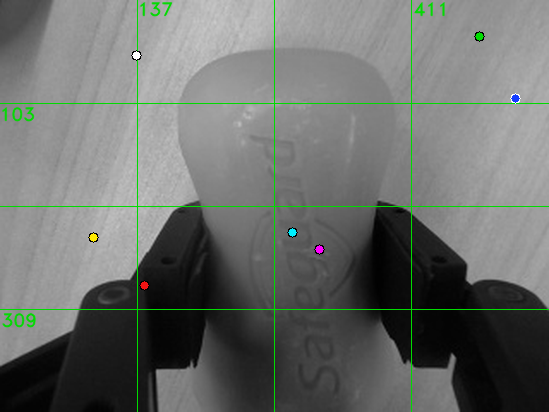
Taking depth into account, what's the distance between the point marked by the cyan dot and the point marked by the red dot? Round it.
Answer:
3 centimeters
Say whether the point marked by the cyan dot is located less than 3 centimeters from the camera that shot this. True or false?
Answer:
false
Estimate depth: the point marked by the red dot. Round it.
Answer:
7 centimeters
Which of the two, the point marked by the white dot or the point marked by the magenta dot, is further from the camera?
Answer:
the point marked by the white dot
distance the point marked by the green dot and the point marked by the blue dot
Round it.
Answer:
2 centimeters
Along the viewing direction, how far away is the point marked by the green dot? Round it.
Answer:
11 centimeters
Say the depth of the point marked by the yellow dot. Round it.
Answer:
10 centimeters
